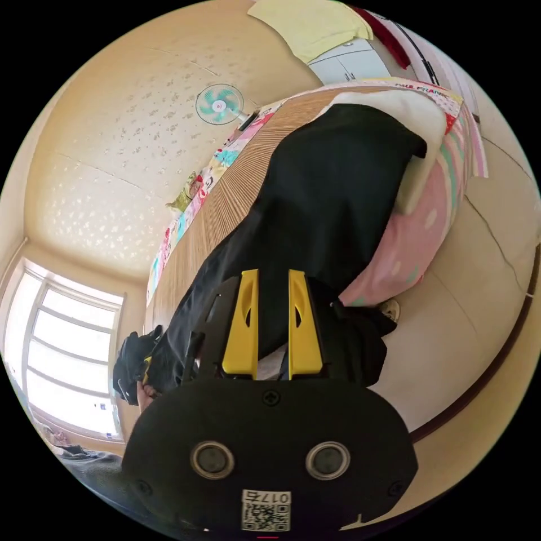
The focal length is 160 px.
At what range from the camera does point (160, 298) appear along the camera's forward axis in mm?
1001

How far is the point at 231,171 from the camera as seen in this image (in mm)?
758

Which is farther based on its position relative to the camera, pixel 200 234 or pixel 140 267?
pixel 140 267

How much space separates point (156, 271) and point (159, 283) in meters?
0.413

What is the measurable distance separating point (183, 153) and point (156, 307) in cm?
148.6

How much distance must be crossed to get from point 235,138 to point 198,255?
1193mm

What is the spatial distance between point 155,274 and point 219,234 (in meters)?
1.369

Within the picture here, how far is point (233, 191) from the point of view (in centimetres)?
62.8

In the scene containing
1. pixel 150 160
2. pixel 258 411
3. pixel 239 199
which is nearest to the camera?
pixel 258 411

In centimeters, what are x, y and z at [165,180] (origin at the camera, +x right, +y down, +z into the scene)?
(-111.5, -101.8, 127.3)

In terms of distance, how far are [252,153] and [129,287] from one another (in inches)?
94.39

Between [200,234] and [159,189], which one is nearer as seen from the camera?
[200,234]

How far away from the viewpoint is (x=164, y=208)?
4.811ft

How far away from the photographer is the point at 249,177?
1.902 feet

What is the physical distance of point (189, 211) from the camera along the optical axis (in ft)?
3.939

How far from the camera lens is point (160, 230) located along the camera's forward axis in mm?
1620

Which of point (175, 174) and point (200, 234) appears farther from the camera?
point (175, 174)

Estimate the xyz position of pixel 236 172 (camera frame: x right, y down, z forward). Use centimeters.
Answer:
(-17.7, -52.6, 69.5)

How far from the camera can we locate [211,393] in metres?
0.045

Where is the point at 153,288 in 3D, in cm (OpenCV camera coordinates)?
(-122.1, 11.6, 136.9)

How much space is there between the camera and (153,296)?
4.192 feet

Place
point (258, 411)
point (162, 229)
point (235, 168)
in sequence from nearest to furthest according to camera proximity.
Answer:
1. point (258, 411)
2. point (235, 168)
3. point (162, 229)
